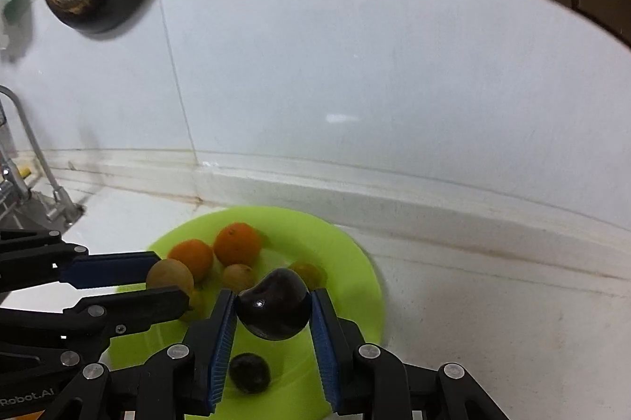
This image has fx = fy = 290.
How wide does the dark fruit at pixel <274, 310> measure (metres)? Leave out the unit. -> 0.029
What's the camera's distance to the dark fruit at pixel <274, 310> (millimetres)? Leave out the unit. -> 108
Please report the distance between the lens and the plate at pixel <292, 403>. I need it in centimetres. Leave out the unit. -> 15.1
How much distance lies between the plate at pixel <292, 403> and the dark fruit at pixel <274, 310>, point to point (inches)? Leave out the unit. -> 3.5
